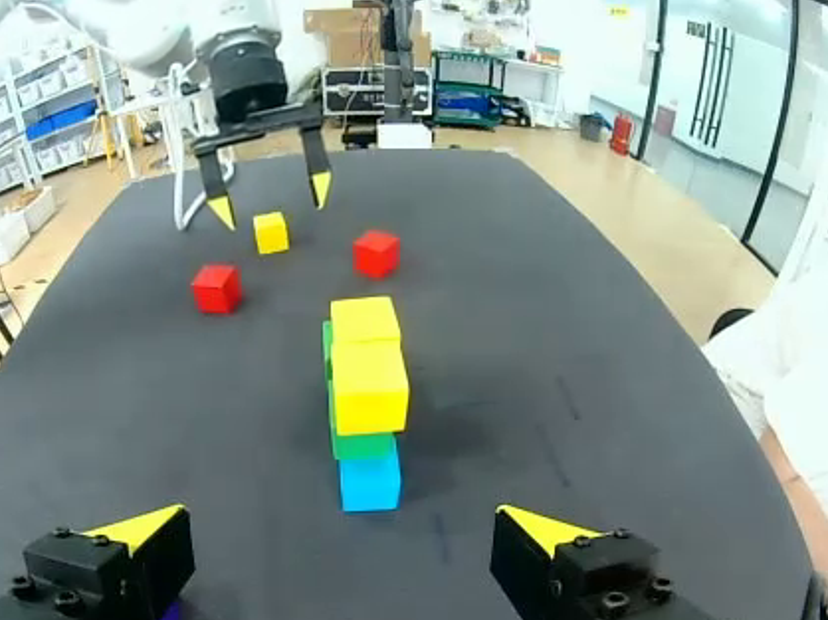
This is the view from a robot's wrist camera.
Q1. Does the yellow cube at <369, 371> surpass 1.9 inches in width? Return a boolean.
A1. false

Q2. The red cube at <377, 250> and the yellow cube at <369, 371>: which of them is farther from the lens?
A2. the red cube

